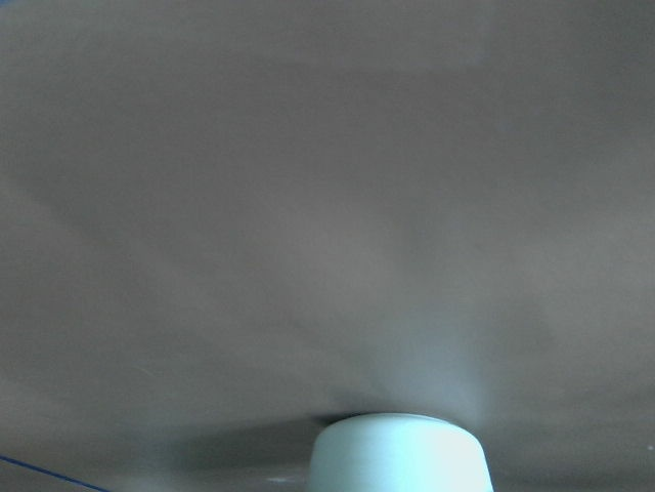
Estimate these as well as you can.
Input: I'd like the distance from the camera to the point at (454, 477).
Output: approx. 13 centimetres
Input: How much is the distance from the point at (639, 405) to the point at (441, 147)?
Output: approx. 11 centimetres
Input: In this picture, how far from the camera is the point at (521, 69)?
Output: approx. 5 centimetres
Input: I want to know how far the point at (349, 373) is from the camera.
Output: approx. 13 centimetres
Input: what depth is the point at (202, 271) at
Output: approx. 9 centimetres
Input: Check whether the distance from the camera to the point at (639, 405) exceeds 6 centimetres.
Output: yep
